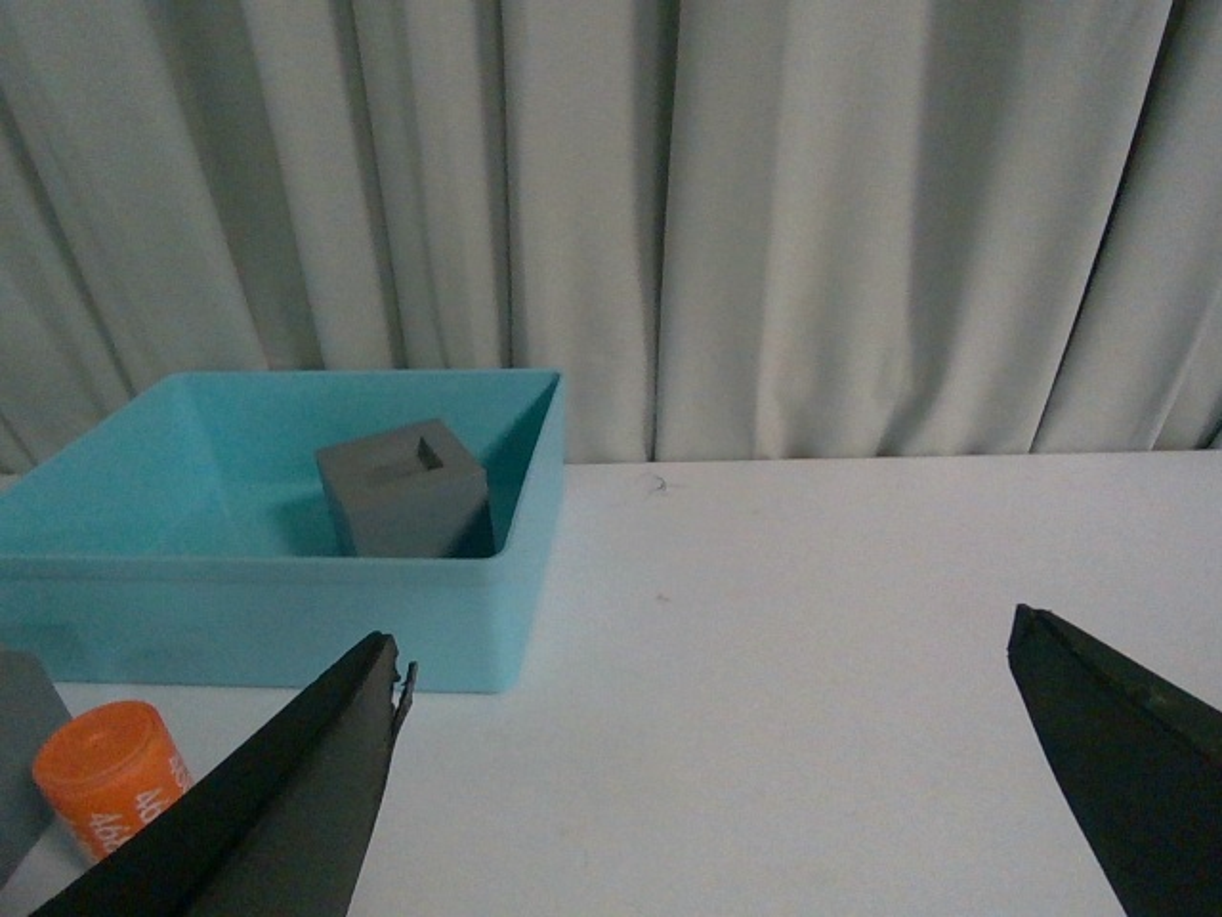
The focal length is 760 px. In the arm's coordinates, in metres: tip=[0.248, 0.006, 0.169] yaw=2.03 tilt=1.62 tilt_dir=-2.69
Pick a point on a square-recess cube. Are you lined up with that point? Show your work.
Square-recess cube: pixel (403, 493)
Going straight down, the gripper lands: below the image
Offset right in the image ≈ -0.142 m
Offset up in the image ≈ 0.333 m
Image right, in the arm's axes = (cos(yaw), sin(yaw)) = (cos(2.03), sin(2.03)) = (-0.443, 0.896)
Image up, in the arm's axes = (-sin(yaw), cos(yaw)) = (-0.896, -0.443)
Move = offset right · image right + offset up · image up = -0.142 · (-0.443, 0.896) + 0.333 · (-0.896, -0.443) = (-0.235, -0.275) m
Target = tip + move = (0.248, 0.006) + (-0.235, -0.275) = (0.013, -0.269) m
Distance to move = √((-0.235)² + (-0.275)²) = 0.362 m
Lined up (within 0.02 m)? 0.362 ≥ 0.02, so no
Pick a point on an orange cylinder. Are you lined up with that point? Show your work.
Orange cylinder: pixel (113, 774)
Going straight down, the gripper lands: below the image
Offset right in the image ≈ -0.214 m
Offset up in the image ≈ 0.133 m
Image right, in the arm's axes = (cos(yaw), sin(yaw)) = (cos(2.03), sin(2.03)) = (-0.443, 0.896)
Image up, in the arm's axes = (-sin(yaw), cos(yaw)) = (-0.896, -0.443)
Move = offset right · image right + offset up · image up = -0.214 · (-0.443, 0.896) + 0.133 · (-0.896, -0.443) = (-0.024, -0.251) m
Target = tip + move = (0.248, 0.006) + (-0.024, -0.251) = (0.224, -0.245) m
Distance to move = √((-0.024)² + (-0.251)²) = 0.252 m
Lined up (within 0.02 m)? 0.252 ≥ 0.02, so no
